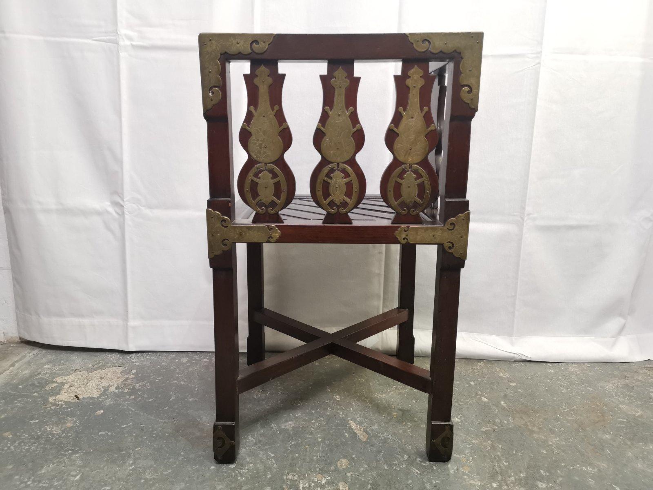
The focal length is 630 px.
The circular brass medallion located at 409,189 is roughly 9 cm across.
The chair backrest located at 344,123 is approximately 47 cm in width.
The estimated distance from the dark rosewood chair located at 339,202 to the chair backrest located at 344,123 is 14 cm.
